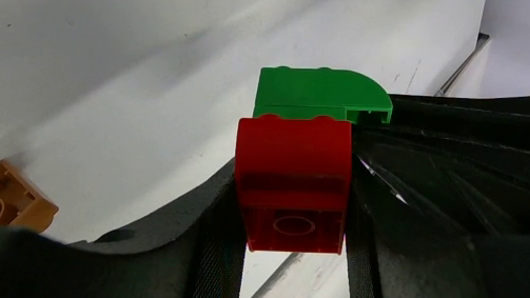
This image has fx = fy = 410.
1. Would pulling the orange brick at pixel (x=8, y=206) to the right bring it closer to the centre of the photo?
yes
2. Suppose a straight sweep across the picture passes the green brick at pixel (x=318, y=96) and then the orange brick at pixel (x=8, y=206). Does it end on the left or right side?
left
